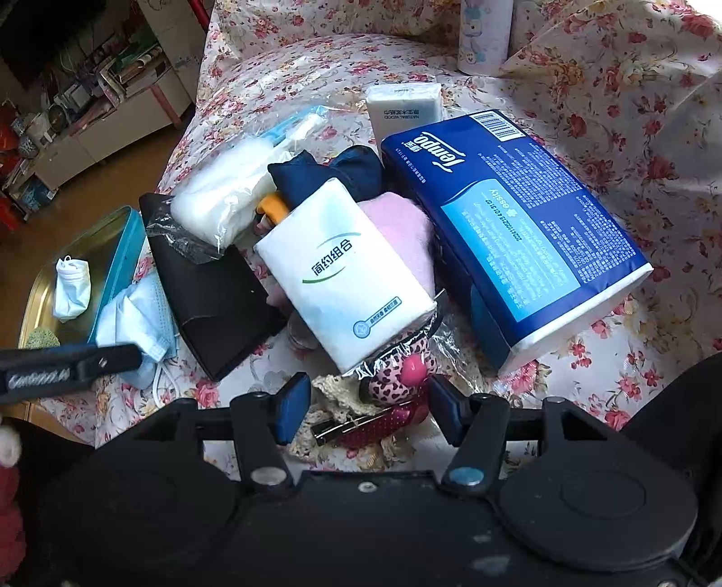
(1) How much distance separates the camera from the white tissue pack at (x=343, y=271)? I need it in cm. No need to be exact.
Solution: It's 15cm away.
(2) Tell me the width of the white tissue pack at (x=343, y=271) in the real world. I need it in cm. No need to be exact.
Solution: 5cm or so.
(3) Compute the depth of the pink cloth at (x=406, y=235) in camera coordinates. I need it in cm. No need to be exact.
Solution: Approximately 18cm.
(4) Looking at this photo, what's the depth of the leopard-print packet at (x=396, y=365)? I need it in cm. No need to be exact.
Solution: Estimated at 14cm.
